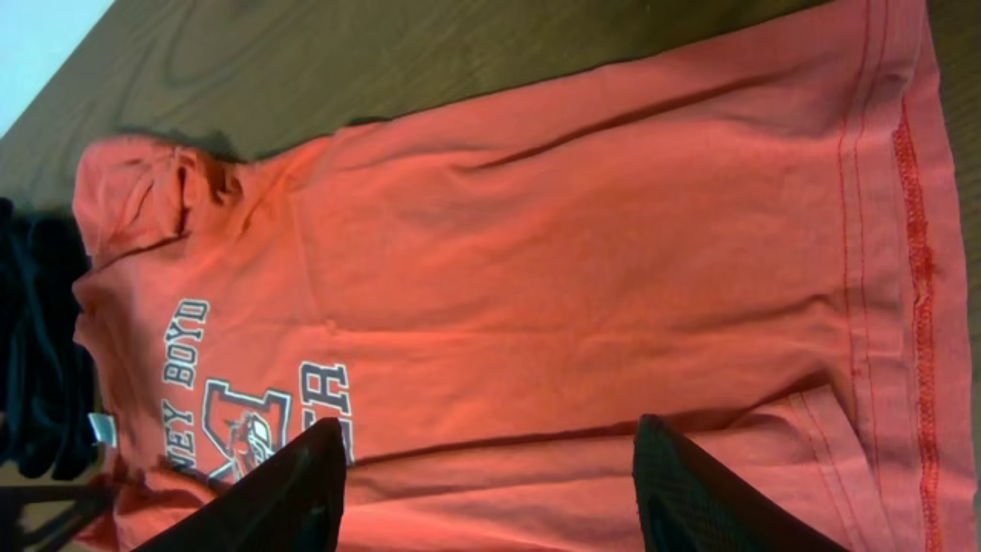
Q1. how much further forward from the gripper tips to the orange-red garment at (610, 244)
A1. Something like 18.2 centimeters.

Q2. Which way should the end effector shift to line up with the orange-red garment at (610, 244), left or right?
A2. I'd say right.

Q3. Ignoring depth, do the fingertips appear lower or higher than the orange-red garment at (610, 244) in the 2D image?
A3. The fingertips are lower in the 2D image.

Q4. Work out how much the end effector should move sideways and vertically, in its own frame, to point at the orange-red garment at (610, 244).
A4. Shift 6.7 centimeters to the right and 2.7 centimeters down.

